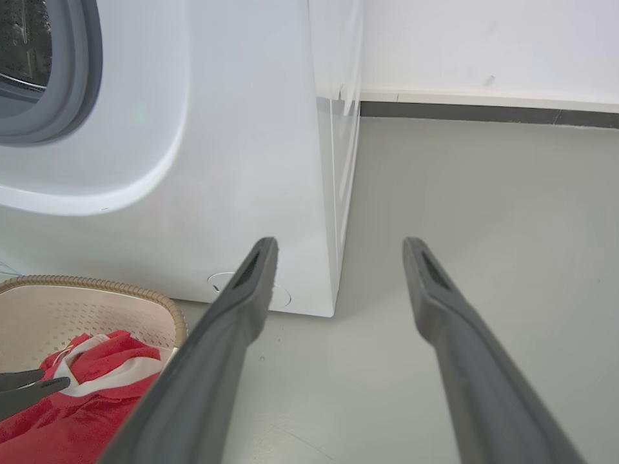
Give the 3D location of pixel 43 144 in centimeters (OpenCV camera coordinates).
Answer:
(-25.5, -8.4, 31.3)

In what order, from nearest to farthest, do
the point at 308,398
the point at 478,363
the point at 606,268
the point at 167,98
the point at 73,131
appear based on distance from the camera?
the point at 478,363 → the point at 167,98 → the point at 73,131 → the point at 308,398 → the point at 606,268

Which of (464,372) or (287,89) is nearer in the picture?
(464,372)

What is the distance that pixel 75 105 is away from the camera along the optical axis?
0.264 m

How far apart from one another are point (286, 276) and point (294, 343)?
0.152m

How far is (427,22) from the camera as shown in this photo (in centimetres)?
65.1

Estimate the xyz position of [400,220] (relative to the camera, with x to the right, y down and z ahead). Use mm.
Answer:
(180, -23, 620)

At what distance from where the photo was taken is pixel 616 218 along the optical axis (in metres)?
0.563

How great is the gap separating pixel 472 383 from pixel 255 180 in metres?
0.231

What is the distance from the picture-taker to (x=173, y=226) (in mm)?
346

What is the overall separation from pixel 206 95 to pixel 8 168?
0.294 meters

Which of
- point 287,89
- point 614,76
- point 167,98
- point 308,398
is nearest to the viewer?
point 287,89

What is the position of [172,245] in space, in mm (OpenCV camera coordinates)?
(-158, 15, 379)

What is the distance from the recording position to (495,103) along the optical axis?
72.9 cm

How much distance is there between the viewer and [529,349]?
0.443m

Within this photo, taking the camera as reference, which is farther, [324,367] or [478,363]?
[324,367]

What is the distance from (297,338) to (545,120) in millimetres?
799

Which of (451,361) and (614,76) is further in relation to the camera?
(614,76)

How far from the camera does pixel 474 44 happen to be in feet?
2.161

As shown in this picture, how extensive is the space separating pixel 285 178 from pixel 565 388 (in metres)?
0.480

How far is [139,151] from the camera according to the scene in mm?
295

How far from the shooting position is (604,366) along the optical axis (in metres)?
0.413

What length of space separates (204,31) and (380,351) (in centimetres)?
44.3
